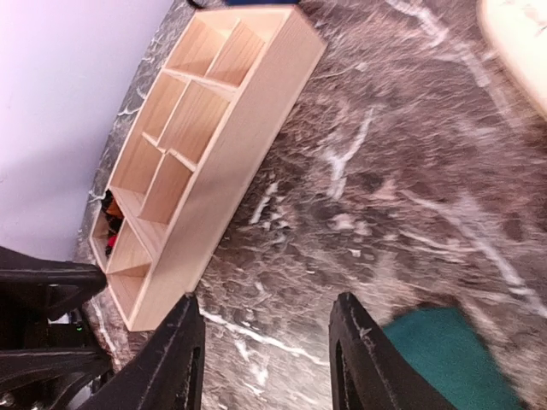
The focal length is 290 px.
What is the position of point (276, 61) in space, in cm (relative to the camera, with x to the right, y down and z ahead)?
(0.9, -10.9, 20.2)

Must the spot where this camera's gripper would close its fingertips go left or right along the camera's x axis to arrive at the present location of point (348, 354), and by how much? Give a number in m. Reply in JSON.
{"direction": "right", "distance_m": 0.019}

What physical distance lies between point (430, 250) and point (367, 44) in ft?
0.539

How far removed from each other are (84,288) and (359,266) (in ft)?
0.528

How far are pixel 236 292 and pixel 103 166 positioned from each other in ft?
1.290

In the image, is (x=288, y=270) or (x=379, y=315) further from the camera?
(x=288, y=270)

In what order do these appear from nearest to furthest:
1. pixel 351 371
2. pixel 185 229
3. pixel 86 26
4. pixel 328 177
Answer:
pixel 351 371 < pixel 328 177 < pixel 185 229 < pixel 86 26

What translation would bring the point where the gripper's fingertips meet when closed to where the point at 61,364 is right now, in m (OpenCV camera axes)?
(-0.083, 0.034, 0.006)

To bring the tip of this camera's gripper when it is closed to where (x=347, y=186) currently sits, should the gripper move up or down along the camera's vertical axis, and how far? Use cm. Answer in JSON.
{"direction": "up", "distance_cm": 4.3}

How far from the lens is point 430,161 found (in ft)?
0.531

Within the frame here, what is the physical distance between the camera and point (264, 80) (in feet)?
0.670

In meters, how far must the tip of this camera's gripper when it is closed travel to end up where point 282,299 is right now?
0.134

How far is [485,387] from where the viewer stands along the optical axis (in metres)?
0.109

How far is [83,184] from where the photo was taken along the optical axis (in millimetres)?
532

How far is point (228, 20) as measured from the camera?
10.03 inches

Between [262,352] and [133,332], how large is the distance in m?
0.208

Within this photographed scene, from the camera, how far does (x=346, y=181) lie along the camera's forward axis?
7.69 inches

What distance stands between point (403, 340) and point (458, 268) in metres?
0.052

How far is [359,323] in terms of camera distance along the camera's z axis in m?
0.061

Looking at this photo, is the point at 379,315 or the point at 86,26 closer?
the point at 379,315

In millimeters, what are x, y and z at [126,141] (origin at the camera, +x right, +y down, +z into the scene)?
(-159, -74, 307)

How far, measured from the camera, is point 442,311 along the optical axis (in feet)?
0.449

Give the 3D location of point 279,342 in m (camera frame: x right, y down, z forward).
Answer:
(0.010, 0.102, 0.202)

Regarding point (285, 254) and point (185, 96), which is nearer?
point (285, 254)

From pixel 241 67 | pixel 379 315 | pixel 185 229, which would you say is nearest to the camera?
pixel 379 315

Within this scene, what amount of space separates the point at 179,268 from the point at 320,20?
26.3 centimetres

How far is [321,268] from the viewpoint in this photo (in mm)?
195
